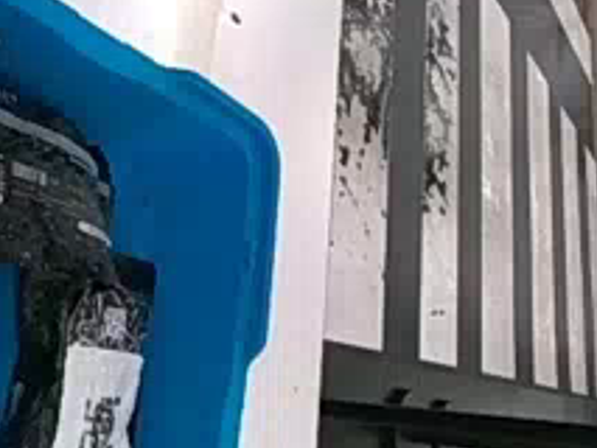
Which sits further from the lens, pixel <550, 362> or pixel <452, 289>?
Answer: pixel <550, 362>
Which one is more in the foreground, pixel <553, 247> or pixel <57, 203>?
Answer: pixel <57, 203>
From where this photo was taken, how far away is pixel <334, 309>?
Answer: ~1.96 m
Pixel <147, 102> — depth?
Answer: ~0.28 m
